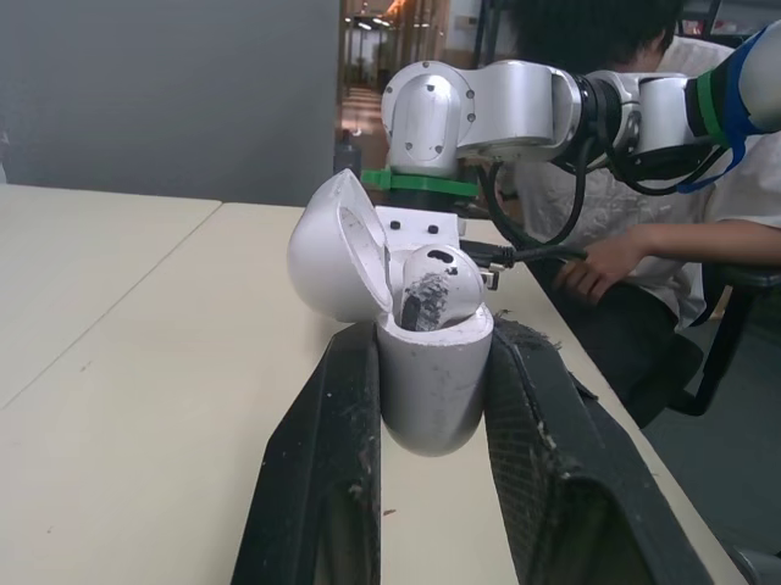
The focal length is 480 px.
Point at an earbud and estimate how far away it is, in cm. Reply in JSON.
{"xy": [443, 280], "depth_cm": 8.2}
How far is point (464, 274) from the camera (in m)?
0.082
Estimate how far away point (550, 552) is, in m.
0.063
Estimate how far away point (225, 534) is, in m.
0.208
